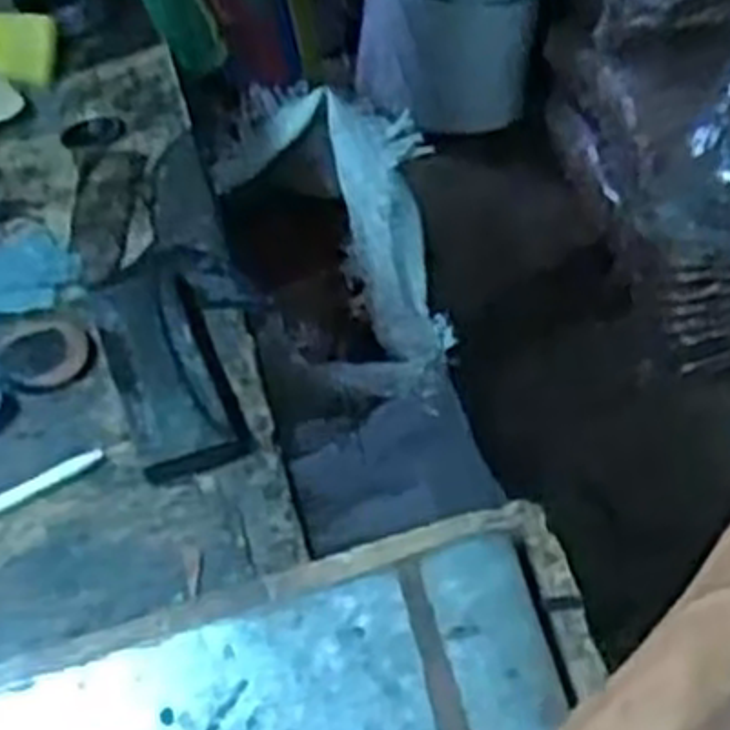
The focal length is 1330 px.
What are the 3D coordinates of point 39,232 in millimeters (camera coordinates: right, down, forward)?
(-213, -87, 894)

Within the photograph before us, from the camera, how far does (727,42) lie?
182.1cm

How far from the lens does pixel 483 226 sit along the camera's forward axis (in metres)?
2.152

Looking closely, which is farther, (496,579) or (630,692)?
(496,579)

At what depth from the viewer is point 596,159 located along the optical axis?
6.755 ft

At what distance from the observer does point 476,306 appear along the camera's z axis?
209.5cm

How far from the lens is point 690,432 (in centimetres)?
194.3

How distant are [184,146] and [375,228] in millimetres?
222

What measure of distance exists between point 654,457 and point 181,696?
1.460 metres

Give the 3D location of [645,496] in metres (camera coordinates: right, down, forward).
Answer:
(0.417, 0.194, 1.937)

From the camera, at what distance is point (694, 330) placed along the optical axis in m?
1.752

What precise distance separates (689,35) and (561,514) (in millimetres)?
709

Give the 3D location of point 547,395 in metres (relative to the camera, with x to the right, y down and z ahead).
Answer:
(0.270, 0.046, 1.941)

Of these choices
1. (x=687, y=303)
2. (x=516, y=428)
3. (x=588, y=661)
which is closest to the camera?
(x=588, y=661)

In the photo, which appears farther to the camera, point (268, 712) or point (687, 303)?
point (687, 303)

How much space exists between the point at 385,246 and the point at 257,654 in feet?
1.933

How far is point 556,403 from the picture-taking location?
1.933 metres

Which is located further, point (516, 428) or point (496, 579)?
point (516, 428)

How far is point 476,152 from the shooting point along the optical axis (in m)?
2.240

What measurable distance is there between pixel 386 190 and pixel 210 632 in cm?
58.1

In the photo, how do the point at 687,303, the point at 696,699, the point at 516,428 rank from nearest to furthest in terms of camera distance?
the point at 696,699 → the point at 687,303 → the point at 516,428

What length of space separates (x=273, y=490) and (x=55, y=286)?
0.251 meters

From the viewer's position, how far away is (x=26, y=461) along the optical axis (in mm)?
722
